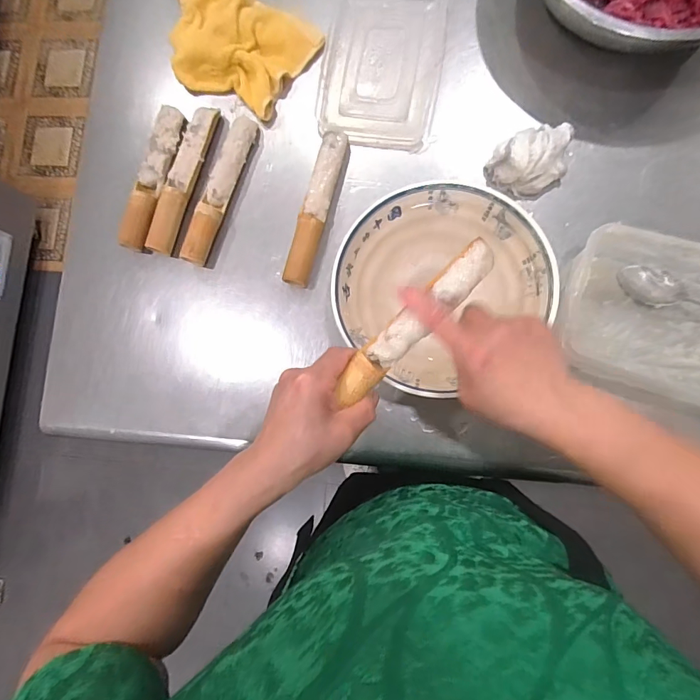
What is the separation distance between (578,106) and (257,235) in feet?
1.412

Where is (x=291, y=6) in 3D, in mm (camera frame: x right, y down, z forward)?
(-78, -455, 566)

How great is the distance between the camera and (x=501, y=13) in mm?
550

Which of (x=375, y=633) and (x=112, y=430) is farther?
(x=112, y=430)

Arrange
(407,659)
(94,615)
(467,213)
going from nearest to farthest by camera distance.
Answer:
(407,659)
(94,615)
(467,213)

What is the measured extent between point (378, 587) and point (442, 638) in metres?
0.043

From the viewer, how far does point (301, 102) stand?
0.568 m

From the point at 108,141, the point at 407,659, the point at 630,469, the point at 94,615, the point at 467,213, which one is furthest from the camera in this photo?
the point at 108,141

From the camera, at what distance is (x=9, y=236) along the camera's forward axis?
1368 mm

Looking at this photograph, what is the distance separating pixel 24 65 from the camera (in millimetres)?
1648

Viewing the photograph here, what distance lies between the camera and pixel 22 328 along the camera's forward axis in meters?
1.452

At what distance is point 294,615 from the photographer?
24.6 cm

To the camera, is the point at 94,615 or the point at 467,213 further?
the point at 467,213

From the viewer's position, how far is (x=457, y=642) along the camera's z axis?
210mm

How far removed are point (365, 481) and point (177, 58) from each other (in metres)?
0.756

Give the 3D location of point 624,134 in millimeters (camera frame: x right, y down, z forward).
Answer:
(333, -262, 519)

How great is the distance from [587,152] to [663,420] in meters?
0.326

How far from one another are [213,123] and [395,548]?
1.801 ft

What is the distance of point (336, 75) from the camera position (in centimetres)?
56.1

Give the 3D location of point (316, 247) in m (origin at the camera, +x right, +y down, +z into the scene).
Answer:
(-0.041, -0.127, 0.530)

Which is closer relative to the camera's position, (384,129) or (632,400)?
(632,400)

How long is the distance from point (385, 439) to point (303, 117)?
0.432m

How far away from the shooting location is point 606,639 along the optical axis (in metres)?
0.204
